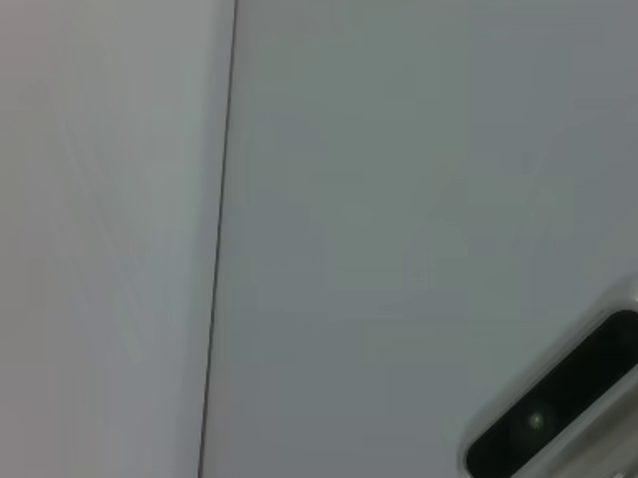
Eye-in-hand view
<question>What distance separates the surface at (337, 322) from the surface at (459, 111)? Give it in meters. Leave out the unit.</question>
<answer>0.187</answer>
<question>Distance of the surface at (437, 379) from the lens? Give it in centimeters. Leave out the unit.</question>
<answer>73.8</answer>
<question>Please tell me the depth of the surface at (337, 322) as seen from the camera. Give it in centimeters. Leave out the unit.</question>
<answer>77.1</answer>
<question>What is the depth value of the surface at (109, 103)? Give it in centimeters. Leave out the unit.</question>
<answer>65.0</answer>
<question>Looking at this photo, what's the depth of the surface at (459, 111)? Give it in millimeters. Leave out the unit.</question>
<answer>763</answer>
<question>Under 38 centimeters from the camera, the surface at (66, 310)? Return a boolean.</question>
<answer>false</answer>
